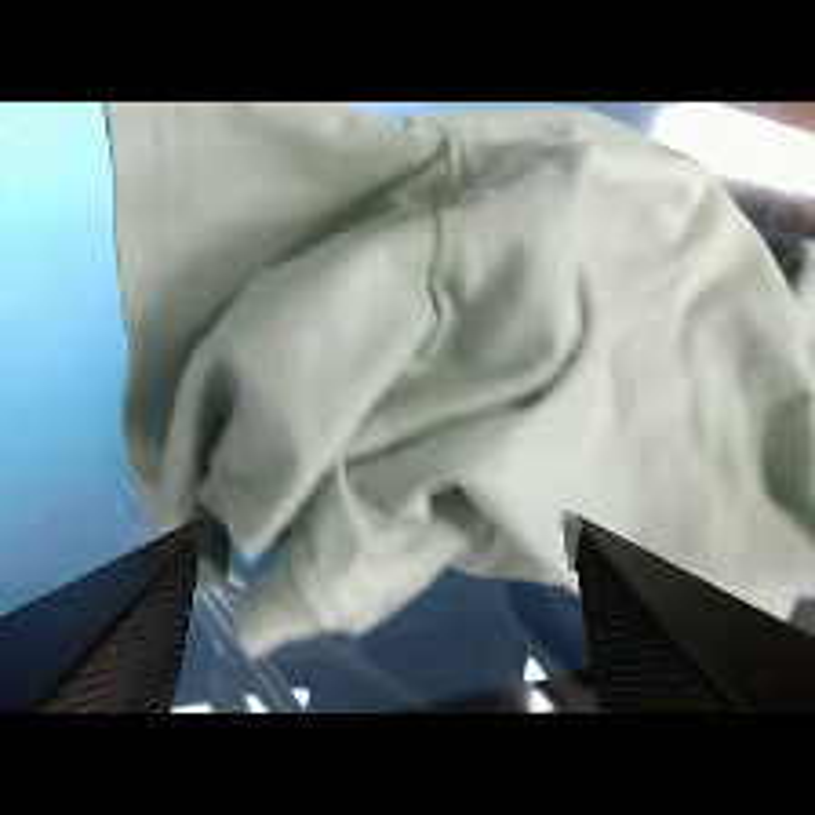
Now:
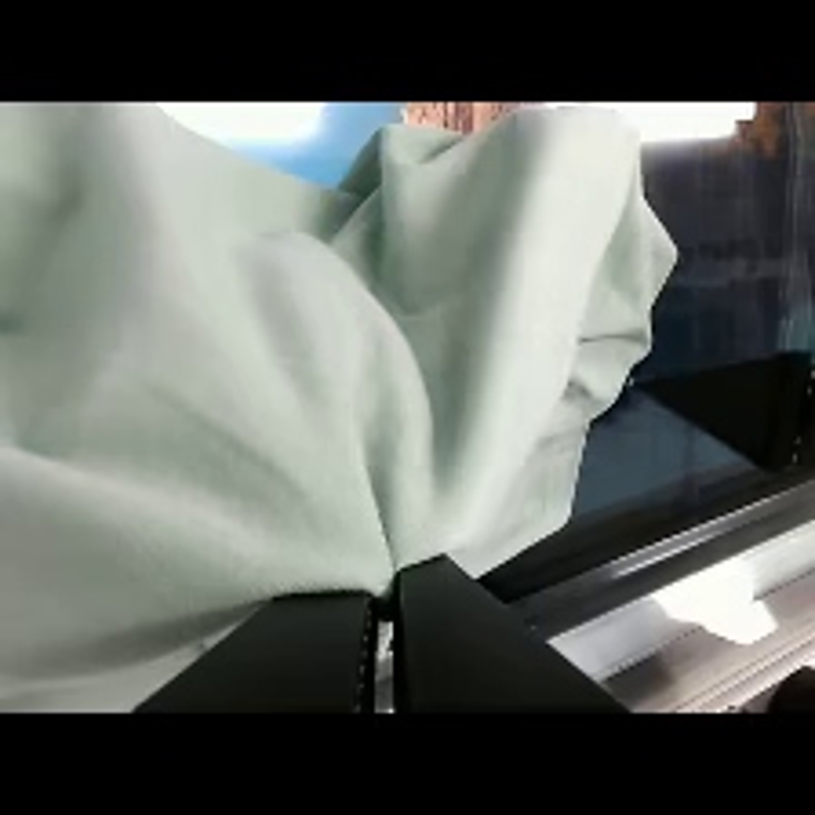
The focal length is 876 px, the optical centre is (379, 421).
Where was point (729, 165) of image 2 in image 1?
out of view
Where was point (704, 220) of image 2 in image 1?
out of view
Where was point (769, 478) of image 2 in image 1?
out of view
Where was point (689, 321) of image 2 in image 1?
out of view
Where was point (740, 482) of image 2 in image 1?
out of view
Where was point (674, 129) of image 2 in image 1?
out of view
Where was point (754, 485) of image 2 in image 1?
out of view
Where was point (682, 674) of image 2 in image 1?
out of view
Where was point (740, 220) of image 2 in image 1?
out of view
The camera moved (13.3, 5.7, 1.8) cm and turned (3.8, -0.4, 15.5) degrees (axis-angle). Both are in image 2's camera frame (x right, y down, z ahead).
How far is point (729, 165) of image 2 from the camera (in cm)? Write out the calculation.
Match in image 1: out of view, so can't triangulate
Depth ≈ 52.5 cm
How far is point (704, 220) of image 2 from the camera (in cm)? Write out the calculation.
Match in image 1: out of view, so can't triangulate
Depth ≈ 52.1 cm
